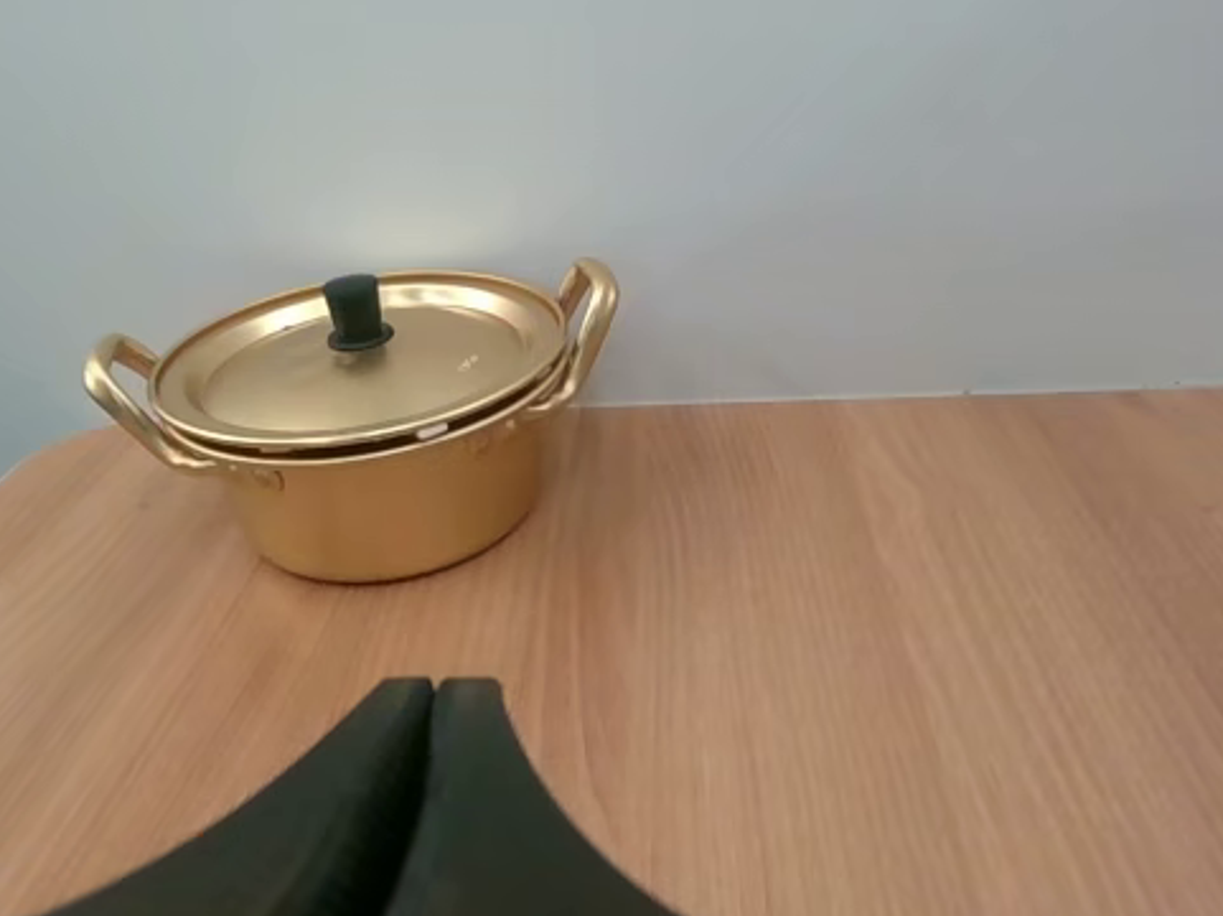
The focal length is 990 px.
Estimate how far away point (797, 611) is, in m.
0.348
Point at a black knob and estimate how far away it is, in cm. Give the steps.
Location: (357, 316)
Endpoints: (356, 275), (360, 351)
Size in pixels = sqrt((360 - 356)**2 + (351 - 275)**2) = 76 px
Physical size ~ 3.0 cm
Distance = focal length * physical size / size in pixels = 990 * 3.0 / 76 = 39.1 cm
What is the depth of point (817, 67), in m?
0.409
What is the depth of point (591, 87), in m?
0.423
